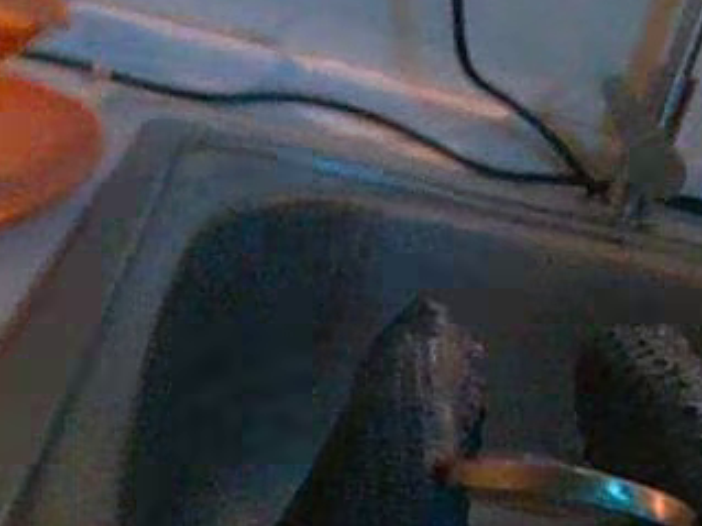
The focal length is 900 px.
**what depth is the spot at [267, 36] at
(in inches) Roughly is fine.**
approx. 20 in

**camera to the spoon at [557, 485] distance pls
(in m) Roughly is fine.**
approx. 0.07 m

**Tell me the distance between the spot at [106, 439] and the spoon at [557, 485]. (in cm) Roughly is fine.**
approx. 16 cm

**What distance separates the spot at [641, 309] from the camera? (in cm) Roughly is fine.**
approx. 43 cm

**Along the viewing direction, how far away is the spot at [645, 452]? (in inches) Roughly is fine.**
approx. 3 in

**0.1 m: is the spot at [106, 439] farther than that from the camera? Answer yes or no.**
yes

